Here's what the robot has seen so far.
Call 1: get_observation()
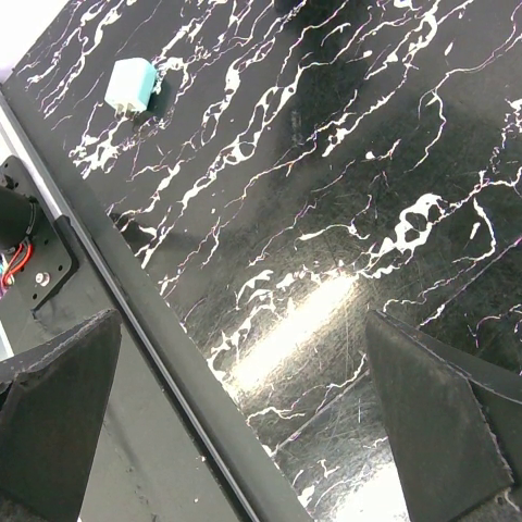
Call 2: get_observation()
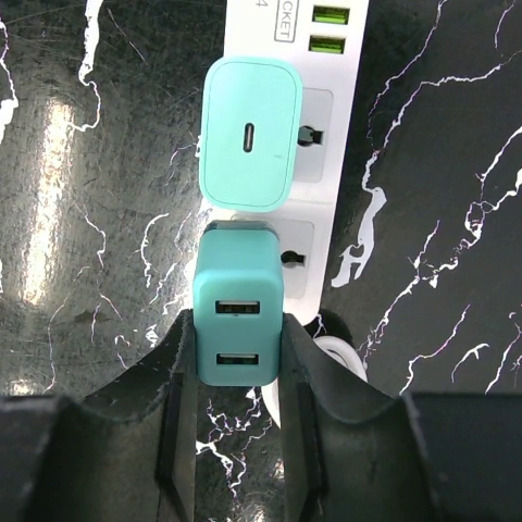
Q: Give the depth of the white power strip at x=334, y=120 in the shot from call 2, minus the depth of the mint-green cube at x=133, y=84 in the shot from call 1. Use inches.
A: -10.1 inches
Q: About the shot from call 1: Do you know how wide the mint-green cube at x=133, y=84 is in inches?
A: around 1.7 inches
